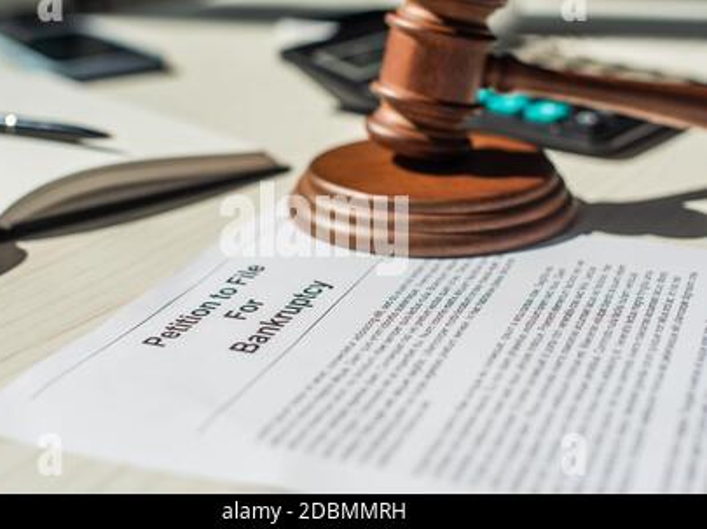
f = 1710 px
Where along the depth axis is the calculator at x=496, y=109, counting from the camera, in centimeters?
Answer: 83.0 cm
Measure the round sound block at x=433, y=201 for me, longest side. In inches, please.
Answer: 4.5 in
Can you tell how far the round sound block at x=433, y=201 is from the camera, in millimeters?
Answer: 677 mm
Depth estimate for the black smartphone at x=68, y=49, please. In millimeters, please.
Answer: 992 mm
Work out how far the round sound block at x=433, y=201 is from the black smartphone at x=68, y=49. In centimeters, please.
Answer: 38.0 cm
